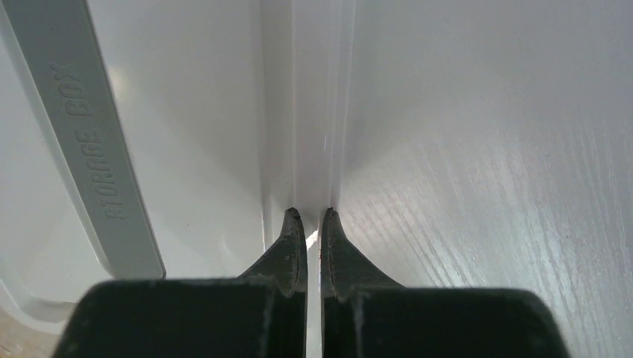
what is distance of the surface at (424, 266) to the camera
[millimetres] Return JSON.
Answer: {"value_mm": 174}
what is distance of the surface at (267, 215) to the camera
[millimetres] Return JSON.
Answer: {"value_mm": 161}
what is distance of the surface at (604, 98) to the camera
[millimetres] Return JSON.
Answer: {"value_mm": 120}
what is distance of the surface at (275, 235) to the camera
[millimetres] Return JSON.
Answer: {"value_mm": 166}
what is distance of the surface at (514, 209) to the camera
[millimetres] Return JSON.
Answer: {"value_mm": 148}
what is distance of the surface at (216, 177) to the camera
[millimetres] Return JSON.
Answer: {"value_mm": 152}
